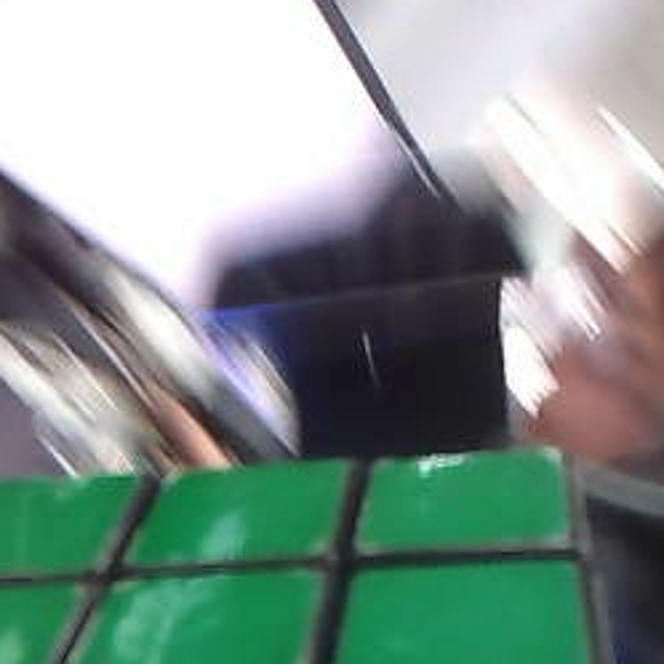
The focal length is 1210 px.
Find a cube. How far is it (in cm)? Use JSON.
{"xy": [214, 641], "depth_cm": 8.4}
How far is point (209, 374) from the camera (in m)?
1.60
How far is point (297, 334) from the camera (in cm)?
24.1
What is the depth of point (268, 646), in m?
0.08
